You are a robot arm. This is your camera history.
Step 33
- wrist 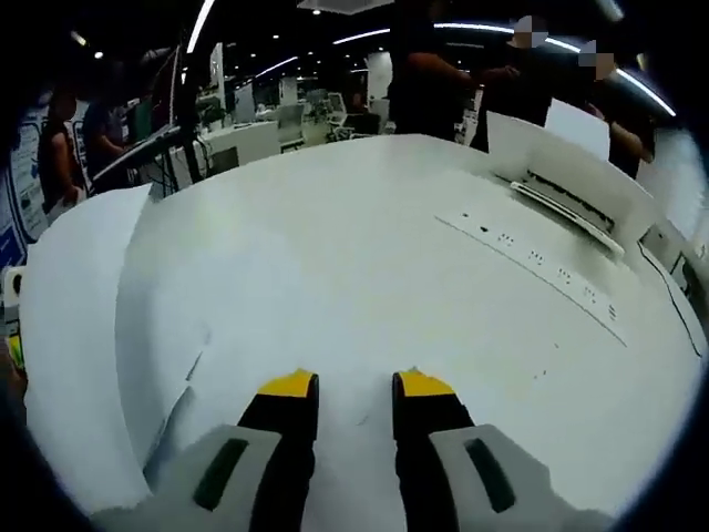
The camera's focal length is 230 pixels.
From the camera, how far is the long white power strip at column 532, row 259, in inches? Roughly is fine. about 8 inches
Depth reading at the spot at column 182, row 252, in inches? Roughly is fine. about 9 inches
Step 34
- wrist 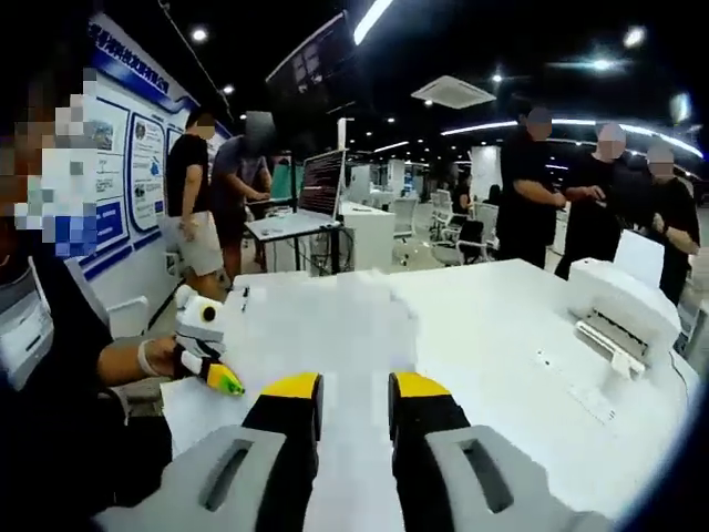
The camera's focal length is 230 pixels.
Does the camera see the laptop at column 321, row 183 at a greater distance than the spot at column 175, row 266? no
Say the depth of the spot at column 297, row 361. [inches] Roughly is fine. about 14 inches
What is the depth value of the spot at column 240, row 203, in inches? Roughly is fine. about 70 inches
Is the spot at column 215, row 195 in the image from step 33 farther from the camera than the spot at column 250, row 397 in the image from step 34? yes
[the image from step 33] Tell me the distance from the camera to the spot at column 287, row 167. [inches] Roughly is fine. about 17 inches
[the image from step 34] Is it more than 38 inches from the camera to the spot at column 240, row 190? yes
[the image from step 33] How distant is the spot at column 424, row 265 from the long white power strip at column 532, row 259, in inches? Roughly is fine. about 5 inches
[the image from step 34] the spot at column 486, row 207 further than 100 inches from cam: no
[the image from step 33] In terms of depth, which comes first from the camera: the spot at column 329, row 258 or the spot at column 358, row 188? the spot at column 329, row 258
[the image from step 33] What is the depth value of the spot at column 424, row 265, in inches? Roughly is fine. about 8 inches
